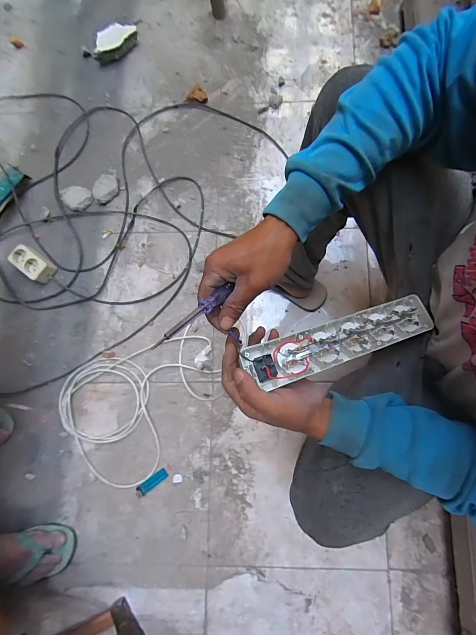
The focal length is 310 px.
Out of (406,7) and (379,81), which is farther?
(406,7)

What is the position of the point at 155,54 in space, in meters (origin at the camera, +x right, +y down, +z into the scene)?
(-0.243, -0.808, 0.952)

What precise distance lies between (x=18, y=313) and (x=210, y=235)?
0.541 m

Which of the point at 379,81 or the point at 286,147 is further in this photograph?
the point at 286,147

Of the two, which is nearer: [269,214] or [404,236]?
[269,214]

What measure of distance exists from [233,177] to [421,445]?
77.8cm

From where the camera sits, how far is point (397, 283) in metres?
0.450

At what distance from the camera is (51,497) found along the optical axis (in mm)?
804

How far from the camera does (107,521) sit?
0.775 metres

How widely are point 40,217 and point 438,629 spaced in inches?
53.63

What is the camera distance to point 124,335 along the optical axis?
839mm

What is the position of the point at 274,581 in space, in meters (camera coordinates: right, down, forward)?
(0.087, 0.572, 0.698)

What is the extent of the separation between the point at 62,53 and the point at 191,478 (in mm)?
1310

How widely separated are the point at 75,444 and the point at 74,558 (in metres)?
0.243

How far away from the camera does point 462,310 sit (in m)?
0.332

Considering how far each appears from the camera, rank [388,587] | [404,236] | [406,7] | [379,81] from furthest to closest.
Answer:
1. [406,7]
2. [388,587]
3. [404,236]
4. [379,81]

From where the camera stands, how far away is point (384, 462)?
343 mm

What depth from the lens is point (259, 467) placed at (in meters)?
0.737

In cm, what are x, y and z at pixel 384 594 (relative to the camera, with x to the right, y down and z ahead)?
(32.2, 59.2, 66.0)

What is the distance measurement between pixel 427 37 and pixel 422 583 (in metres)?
0.946

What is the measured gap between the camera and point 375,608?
658mm

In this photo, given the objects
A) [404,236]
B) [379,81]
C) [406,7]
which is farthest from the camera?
[406,7]

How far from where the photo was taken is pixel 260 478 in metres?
0.731
